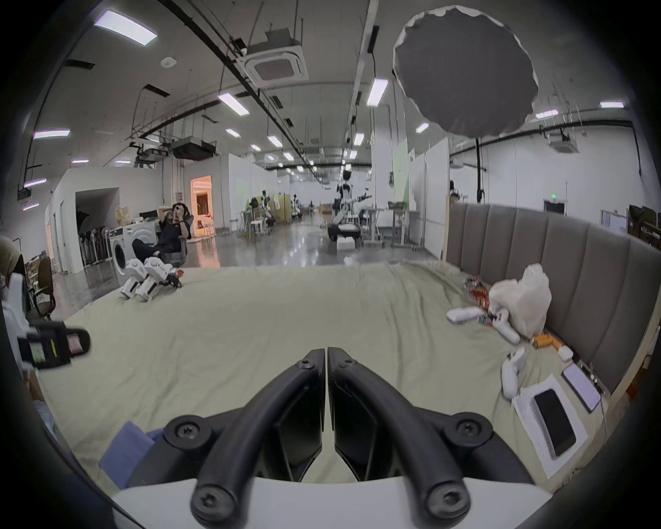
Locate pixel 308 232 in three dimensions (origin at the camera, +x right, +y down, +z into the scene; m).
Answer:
(-0.615, -0.904, 5.327)

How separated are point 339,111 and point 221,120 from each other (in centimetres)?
420.3

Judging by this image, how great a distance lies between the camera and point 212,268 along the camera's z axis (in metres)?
1.02

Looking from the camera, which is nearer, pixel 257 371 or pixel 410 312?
pixel 257 371

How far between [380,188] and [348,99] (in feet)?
10.63

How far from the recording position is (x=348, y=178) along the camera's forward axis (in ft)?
13.00

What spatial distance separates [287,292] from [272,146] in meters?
7.58

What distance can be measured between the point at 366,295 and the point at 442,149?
2635 mm

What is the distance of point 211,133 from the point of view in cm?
520.8

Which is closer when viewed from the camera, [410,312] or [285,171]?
[410,312]

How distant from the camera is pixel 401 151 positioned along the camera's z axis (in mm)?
3457

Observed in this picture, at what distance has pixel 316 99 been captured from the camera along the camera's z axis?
15.906 feet

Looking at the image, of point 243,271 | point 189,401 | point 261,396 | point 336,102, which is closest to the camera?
point 261,396

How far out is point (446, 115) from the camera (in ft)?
2.58

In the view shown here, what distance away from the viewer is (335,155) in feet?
21.93

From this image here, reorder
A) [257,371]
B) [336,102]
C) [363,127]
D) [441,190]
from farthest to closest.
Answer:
1. [363,127]
2. [336,102]
3. [441,190]
4. [257,371]

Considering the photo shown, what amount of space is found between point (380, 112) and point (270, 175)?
437.4cm

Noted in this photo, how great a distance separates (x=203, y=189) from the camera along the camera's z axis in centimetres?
585.0

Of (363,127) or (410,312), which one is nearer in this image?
(410,312)

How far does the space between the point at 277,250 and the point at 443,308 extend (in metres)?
3.49

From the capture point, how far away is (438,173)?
7.924 feet

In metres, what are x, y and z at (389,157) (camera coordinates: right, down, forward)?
(1.765, -3.247, 5.162)

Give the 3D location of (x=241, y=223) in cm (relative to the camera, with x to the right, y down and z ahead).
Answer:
(-309.3, -142.7, 620.7)
